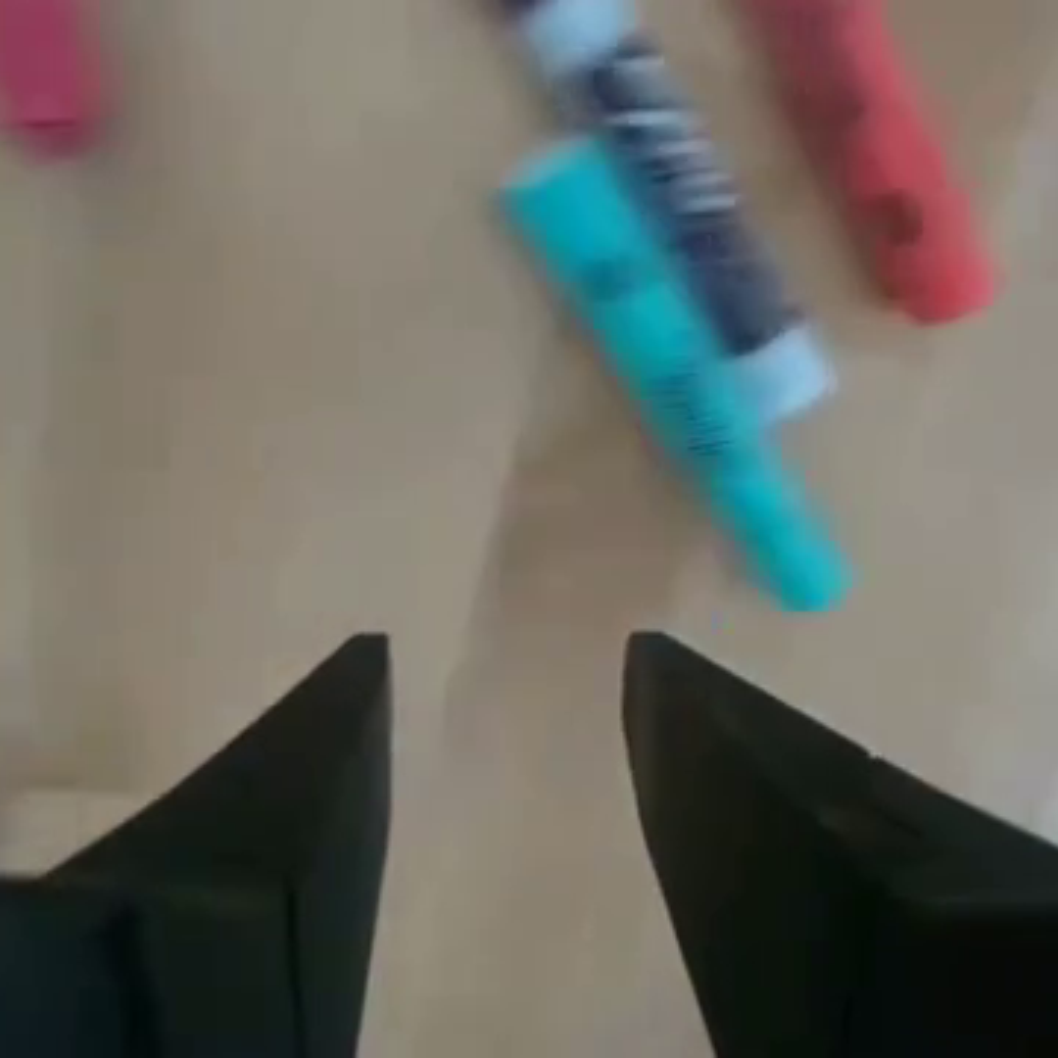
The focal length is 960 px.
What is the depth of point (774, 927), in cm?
7.2
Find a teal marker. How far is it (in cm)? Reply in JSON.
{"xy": [577, 221], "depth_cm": 17.0}
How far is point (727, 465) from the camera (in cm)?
19.0
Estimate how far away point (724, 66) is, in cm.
18.5
